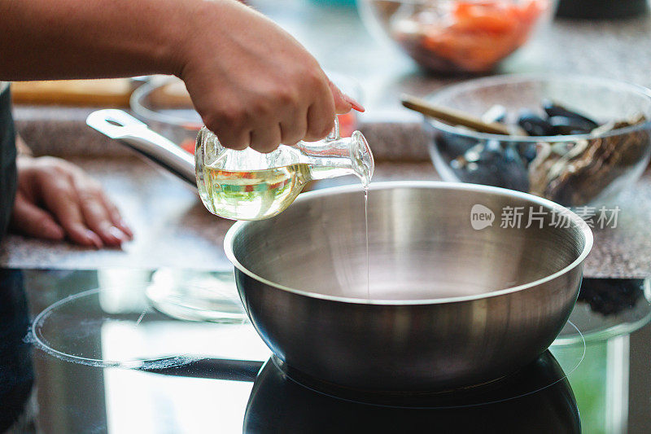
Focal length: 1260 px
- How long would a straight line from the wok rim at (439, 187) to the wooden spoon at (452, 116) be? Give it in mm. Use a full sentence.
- The distance separating the wok rim at (439, 187) and the wooden spoon at (452, 116) is roughly 181 mm.
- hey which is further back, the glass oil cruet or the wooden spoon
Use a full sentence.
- When the glass oil cruet and the wooden spoon are compared by camera distance, the farther is the wooden spoon.
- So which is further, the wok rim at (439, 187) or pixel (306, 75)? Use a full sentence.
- Of the wok rim at (439, 187) and pixel (306, 75), the camera is farther from the wok rim at (439, 187).
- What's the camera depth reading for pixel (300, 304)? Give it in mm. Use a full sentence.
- The z-distance from the camera to pixel (300, 304) is 796 mm.
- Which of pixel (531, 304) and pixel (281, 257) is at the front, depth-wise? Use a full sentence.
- Between pixel (531, 304) and pixel (281, 257), the one more in the foreground is pixel (531, 304).
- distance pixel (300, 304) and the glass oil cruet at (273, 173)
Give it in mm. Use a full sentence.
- The vector from pixel (300, 304) to the glass oil cruet at (273, 173) has a length of 94 mm.
